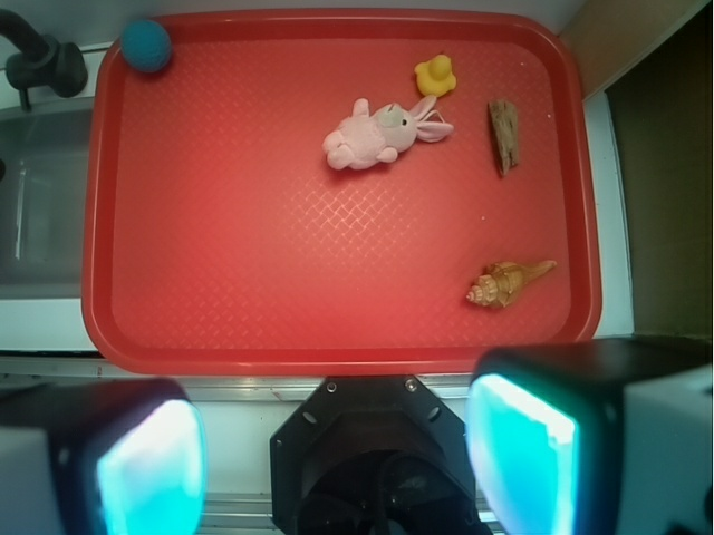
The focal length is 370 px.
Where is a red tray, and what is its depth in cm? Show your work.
Location: (279, 258)
Edge pixels: (87, 192), (591, 192)
Size in the image = 591 − 87 = 504 px
Real size ≈ 40.1 cm
Distance = focal length × real size / size in the image = 370 × 40.1 / 504 = 29.4 cm
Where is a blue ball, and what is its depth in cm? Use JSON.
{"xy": [146, 44], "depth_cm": 27.8}
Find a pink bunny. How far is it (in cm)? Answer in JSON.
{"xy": [374, 134], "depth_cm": 27.3}
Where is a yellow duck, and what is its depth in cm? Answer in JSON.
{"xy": [436, 75], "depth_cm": 28.7}
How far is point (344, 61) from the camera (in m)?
0.30
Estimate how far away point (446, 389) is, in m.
0.28
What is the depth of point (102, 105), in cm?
28.7
